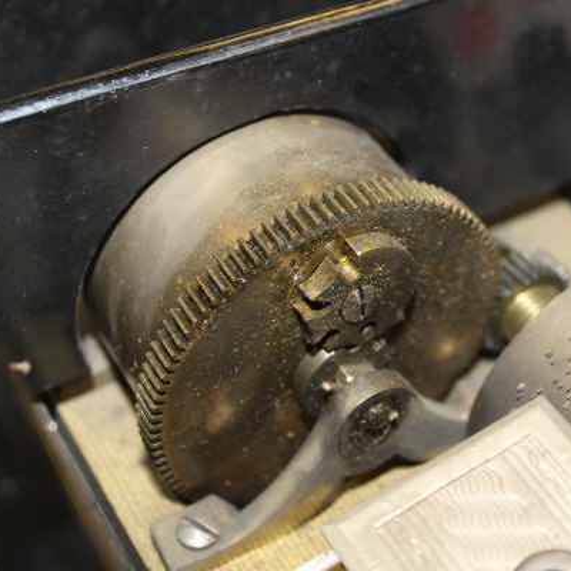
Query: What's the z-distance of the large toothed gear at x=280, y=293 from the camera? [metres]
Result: Approximately 0.258 metres.
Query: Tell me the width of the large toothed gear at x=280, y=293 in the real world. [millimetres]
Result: Approximately 68 millimetres.
